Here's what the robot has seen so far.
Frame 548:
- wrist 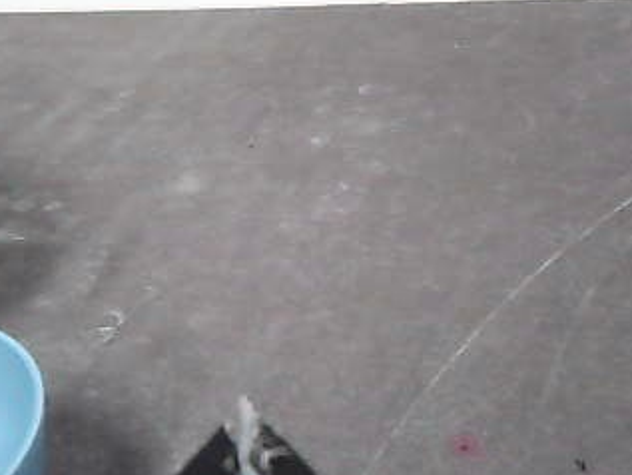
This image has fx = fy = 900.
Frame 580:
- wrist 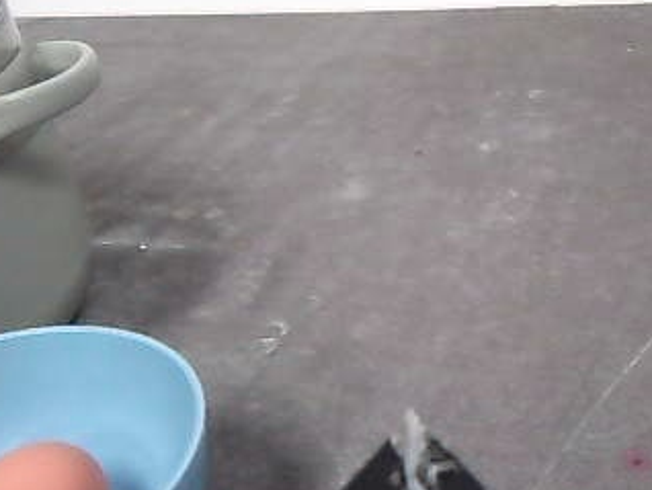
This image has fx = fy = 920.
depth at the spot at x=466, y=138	21.6 inches
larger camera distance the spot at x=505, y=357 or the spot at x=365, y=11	the spot at x=365, y=11
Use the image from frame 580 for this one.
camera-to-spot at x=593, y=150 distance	20.1 inches
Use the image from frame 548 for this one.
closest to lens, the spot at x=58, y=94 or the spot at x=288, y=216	the spot at x=288, y=216
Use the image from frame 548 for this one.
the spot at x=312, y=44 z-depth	27.3 inches
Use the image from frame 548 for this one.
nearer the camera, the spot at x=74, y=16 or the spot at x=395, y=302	the spot at x=395, y=302
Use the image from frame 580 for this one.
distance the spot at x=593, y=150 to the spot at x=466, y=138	3.0 inches
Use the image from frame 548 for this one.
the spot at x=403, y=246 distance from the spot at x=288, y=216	2.6 inches
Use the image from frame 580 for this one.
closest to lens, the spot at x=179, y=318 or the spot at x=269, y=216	the spot at x=179, y=318
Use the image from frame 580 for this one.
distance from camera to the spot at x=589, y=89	23.1 inches
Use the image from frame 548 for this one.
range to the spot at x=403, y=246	16.9 inches
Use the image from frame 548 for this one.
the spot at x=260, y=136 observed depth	21.7 inches
